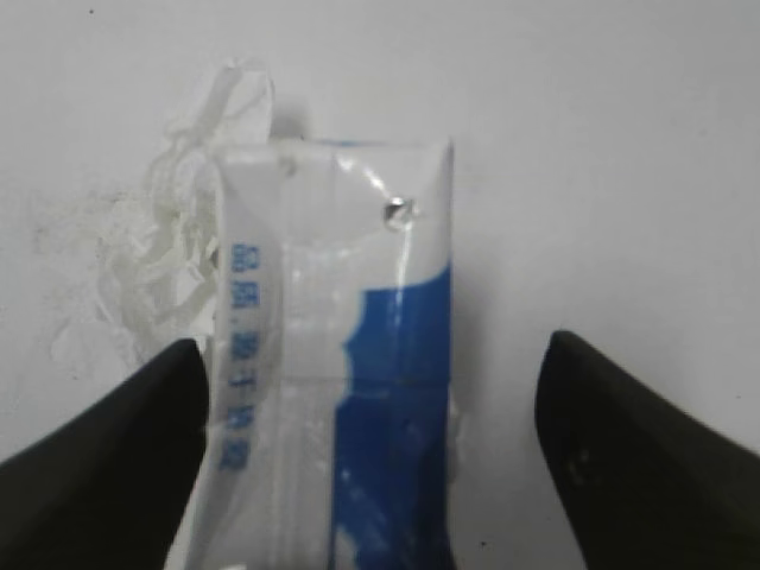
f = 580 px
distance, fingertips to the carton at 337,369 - 4.7 cm
